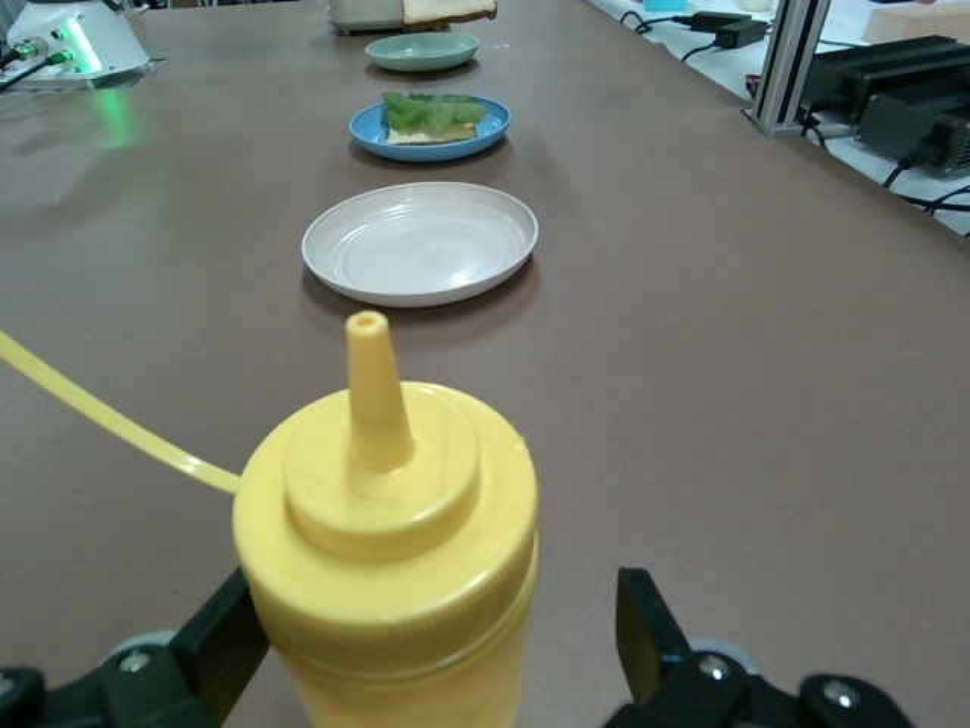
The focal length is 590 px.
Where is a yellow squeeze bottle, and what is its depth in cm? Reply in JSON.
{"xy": [385, 507], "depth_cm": 10.7}
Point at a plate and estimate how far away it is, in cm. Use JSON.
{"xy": [419, 243], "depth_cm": 51.9}
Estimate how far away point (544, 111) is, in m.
0.81
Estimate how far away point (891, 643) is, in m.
0.25
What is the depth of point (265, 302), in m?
0.47
